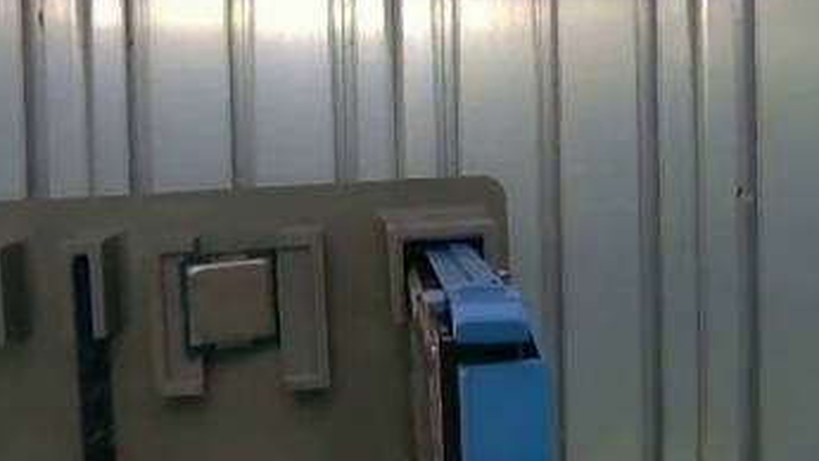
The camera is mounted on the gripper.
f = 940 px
1. Which direction, left or right, in the image should the disk at (468,355) be carried to place it onto the square chip at (229,300)?
left
2. If the picture were mirrored horizontally, on which side of the square chip at (229,300) would the disk at (468,355) show up, right or left?
left
3. If a sensor reports each object's distance from the lens in meters, which reading would be lower, the square chip at (229,300) or the disk at (468,355)?
the disk
4. When painting this scene from back to front, would the disk at (468,355) be painted before the square chip at (229,300)?
no
